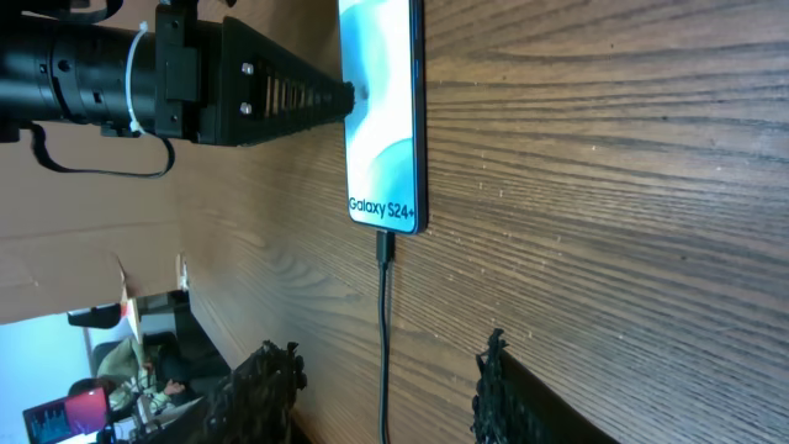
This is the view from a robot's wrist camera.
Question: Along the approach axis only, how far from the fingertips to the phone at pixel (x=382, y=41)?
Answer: 7.3 in in the pointing direction.

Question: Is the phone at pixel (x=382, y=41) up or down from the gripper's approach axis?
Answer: It's up.

